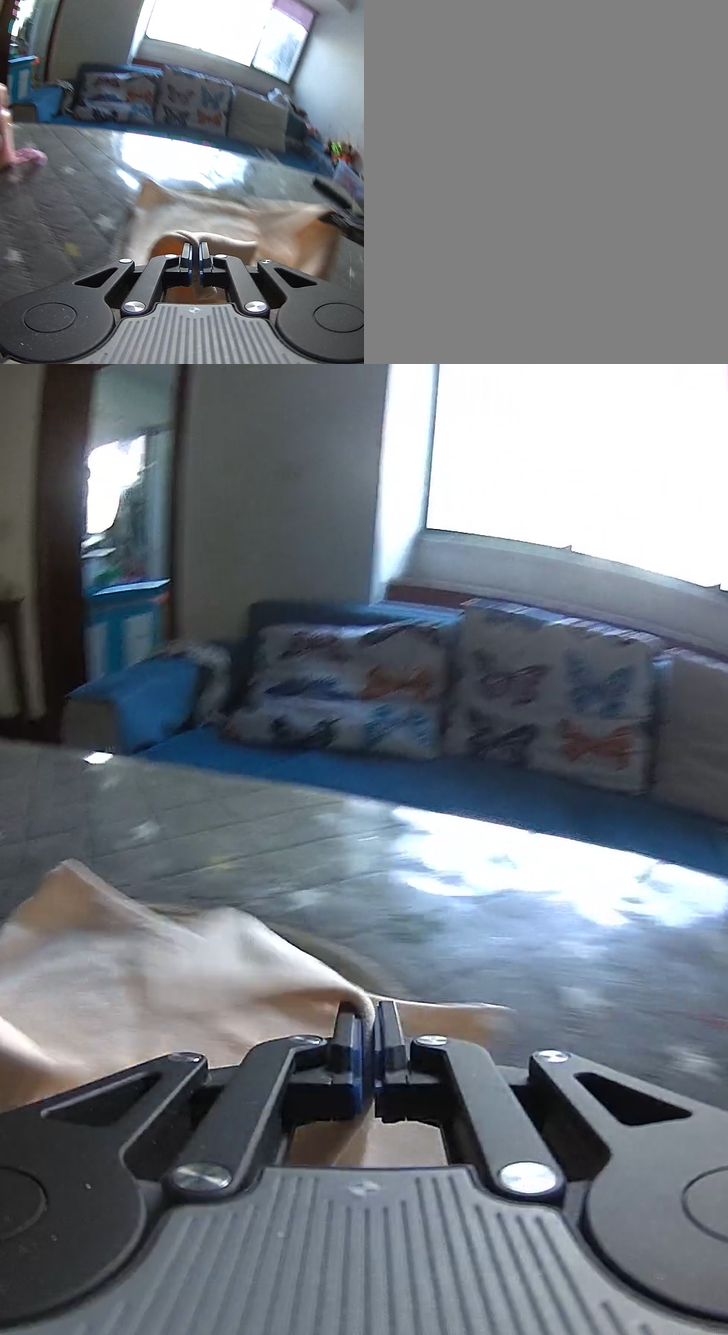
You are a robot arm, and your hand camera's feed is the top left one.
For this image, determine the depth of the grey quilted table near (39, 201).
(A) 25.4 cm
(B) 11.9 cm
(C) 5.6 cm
(A)
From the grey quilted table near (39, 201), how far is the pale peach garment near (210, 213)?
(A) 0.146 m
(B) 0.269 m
(B)
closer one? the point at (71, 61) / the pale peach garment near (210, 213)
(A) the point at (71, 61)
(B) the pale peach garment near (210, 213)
(B)
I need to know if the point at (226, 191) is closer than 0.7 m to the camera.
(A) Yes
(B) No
(A)
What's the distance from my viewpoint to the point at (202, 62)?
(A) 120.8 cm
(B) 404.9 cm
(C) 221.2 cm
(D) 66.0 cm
(C)
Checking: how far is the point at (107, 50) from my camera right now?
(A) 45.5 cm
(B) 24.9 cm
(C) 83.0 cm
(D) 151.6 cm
(D)
